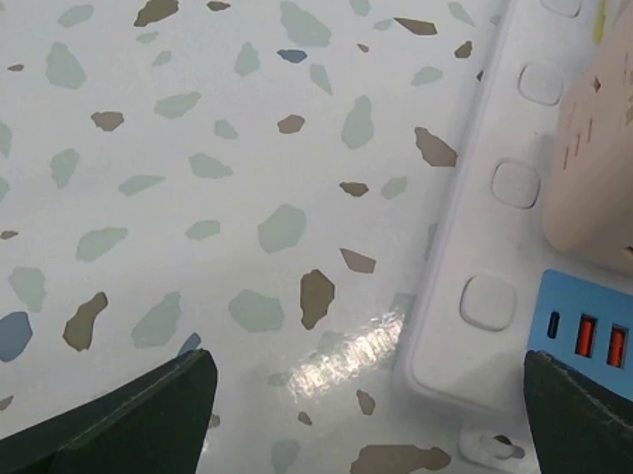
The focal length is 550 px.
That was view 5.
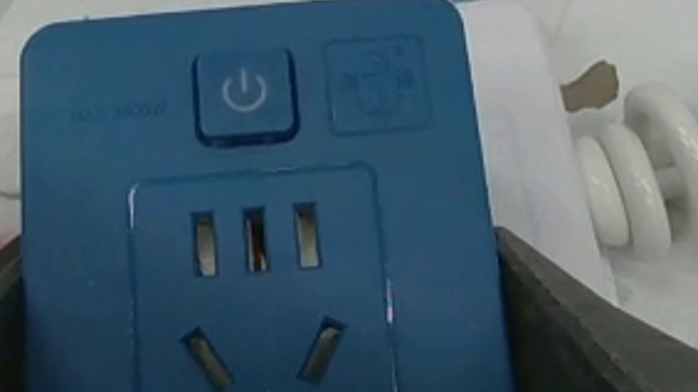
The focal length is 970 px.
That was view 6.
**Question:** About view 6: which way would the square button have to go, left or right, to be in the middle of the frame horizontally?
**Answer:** right

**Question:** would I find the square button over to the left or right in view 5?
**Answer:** right

